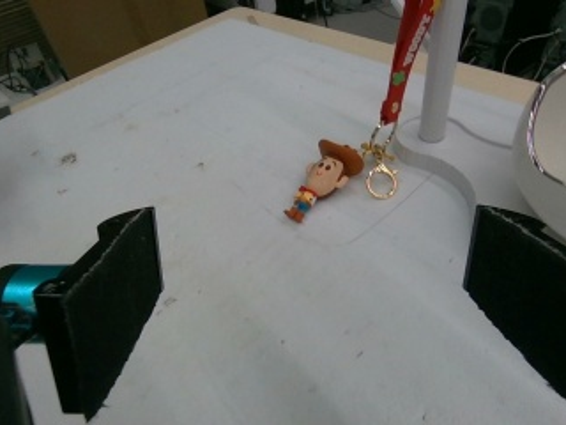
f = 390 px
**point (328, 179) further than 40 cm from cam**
No

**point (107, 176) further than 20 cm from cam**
Yes

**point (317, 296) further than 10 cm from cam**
Yes

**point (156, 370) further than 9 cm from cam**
Yes

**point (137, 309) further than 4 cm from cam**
Yes

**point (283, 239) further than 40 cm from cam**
No

